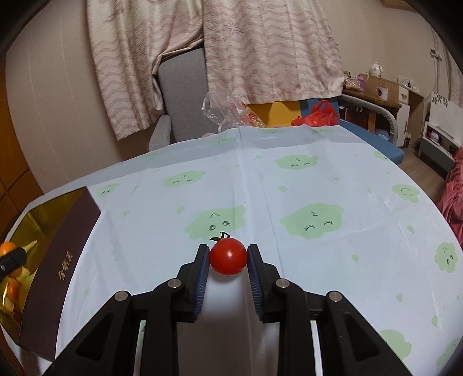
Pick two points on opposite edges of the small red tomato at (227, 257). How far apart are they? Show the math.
Physical size: about 2.7 cm
Edges: (226, 275), (230, 237)
Size in pixels = sqrt((230 - 226)^2 + (275 - 237)^2) = 38 px
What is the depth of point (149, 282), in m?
0.145
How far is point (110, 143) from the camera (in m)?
1.036
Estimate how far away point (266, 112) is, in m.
0.891
